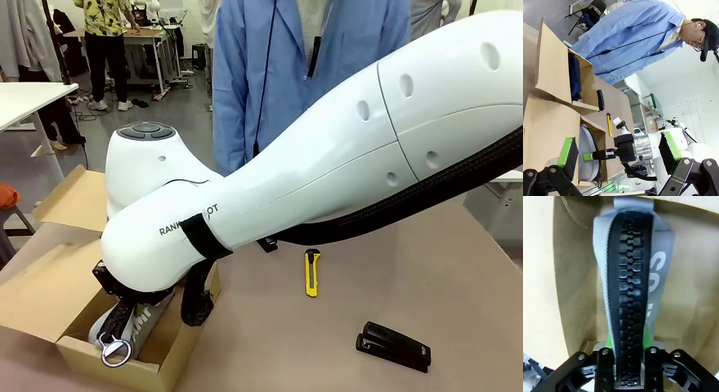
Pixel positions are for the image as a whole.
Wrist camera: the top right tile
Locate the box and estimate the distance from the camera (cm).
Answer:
(546, 122), 36.2 cm

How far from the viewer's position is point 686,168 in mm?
81

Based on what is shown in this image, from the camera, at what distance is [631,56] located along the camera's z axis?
0.808 metres

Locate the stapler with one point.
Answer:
[600, 100]

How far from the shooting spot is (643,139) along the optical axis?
0.458m

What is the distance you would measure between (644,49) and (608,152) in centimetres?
56.0

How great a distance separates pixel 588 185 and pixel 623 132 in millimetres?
218

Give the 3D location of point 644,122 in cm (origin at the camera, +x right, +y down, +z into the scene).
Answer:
(32.7, 34.0, 201.8)

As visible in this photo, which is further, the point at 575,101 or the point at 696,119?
the point at 696,119

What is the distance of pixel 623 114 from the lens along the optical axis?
1129mm

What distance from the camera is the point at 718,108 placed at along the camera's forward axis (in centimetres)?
281.3

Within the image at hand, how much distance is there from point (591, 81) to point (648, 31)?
372 millimetres

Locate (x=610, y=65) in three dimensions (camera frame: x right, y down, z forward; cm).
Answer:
(-5.9, -19.2, 85.0)

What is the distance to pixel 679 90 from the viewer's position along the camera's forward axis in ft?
10.962

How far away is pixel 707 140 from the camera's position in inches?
107.23

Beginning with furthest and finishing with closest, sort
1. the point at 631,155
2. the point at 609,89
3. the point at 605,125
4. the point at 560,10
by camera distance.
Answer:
the point at 560,10, the point at 609,89, the point at 605,125, the point at 631,155

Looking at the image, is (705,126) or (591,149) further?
(705,126)

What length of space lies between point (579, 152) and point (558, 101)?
19.6 cm

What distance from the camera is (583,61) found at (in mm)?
665
